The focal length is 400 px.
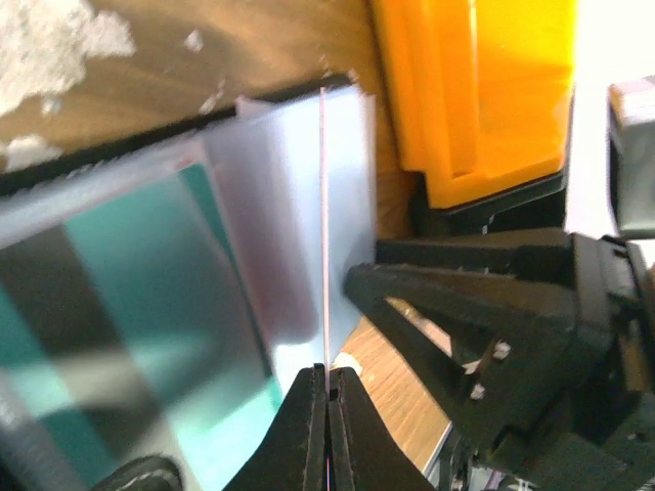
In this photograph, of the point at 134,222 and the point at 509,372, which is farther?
the point at 509,372

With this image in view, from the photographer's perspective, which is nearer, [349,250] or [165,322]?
[165,322]

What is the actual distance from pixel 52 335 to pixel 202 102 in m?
0.068

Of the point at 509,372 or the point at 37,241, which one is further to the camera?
the point at 509,372

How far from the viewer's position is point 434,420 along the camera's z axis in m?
0.326

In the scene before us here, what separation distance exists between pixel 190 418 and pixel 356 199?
0.096 m

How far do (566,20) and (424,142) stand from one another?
172 mm

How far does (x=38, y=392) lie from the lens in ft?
0.224

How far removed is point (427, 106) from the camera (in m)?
0.172

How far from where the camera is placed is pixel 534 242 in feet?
0.512

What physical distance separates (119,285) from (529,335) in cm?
10.9

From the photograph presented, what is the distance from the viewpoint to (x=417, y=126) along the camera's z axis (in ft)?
0.623

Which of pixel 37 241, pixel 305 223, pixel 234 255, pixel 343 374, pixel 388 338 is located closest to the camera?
pixel 37 241

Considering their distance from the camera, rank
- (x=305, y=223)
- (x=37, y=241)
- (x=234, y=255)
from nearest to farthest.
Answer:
(x=37, y=241), (x=234, y=255), (x=305, y=223)

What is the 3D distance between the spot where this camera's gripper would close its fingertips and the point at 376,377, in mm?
132

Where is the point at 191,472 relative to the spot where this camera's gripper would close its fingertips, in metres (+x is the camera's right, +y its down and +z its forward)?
(-0.034, 0.022, 0.004)

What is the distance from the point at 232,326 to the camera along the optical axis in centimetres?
11.2

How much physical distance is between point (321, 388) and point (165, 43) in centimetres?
8.8

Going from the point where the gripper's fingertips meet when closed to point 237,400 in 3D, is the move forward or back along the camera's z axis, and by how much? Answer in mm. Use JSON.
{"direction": "forward", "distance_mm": 18}

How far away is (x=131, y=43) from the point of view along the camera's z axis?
3.50 inches

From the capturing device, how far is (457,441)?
368 millimetres

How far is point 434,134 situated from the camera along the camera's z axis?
17.7 centimetres

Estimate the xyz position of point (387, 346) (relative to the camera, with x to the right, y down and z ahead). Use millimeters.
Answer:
(35, 55, 229)

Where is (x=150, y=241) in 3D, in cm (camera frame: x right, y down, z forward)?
(-3.7, -0.2, 8.4)

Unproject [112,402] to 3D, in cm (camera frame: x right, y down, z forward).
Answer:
(-4.3, 3.1, 8.0)

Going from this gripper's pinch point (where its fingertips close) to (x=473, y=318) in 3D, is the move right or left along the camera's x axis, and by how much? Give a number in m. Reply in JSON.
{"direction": "right", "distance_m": 0.046}

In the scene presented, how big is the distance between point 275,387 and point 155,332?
52 mm
